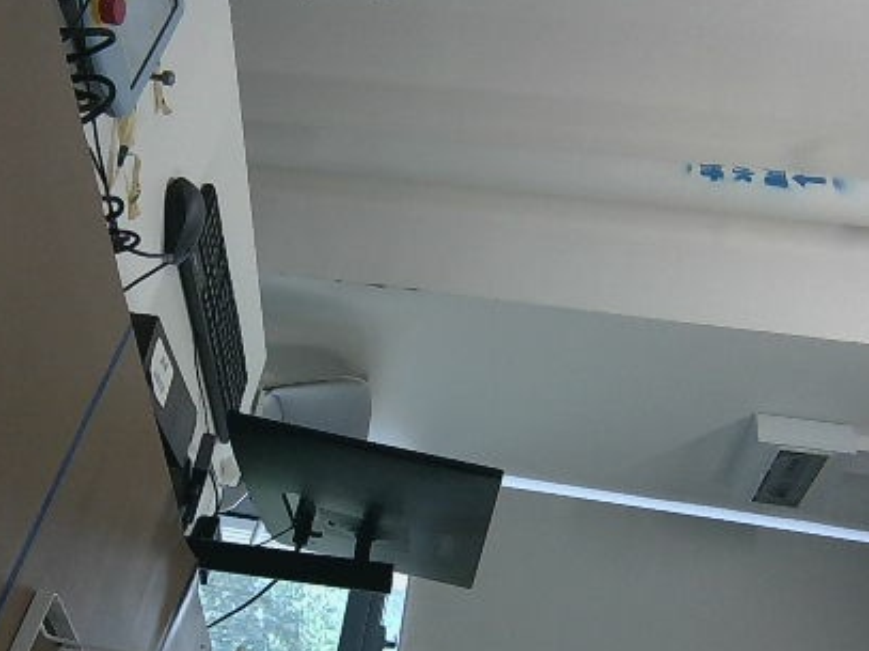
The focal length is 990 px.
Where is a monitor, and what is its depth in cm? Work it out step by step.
Position in the image: (359, 500)
Opposite edges: (244, 476), (486, 529)
Size in the image = sqrt((486 - 244)**2 + (529 - 476)**2) = 248 px
Real size ~ 30.8 cm
Distance from the camera = focal length * real size / size in the image = 990 * 30.8 / 248 = 123.0 cm
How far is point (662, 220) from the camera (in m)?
2.558
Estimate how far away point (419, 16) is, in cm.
265.9
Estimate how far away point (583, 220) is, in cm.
257.5
